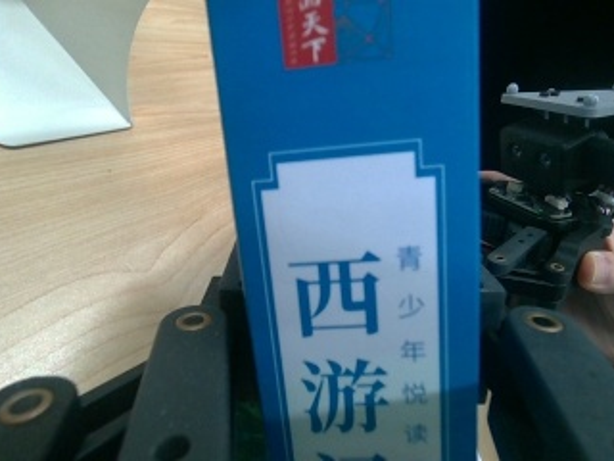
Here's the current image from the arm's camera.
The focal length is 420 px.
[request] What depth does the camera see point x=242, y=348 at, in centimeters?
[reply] It's about 8 cm away.
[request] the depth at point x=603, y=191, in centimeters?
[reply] 22 cm.
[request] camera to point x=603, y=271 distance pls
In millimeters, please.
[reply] Roughly 214 mm from the viewpoint.
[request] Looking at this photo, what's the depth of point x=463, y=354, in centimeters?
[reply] Around 7 cm.
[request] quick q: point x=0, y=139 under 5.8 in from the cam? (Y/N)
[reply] N
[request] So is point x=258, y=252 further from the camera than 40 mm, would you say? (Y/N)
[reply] Y
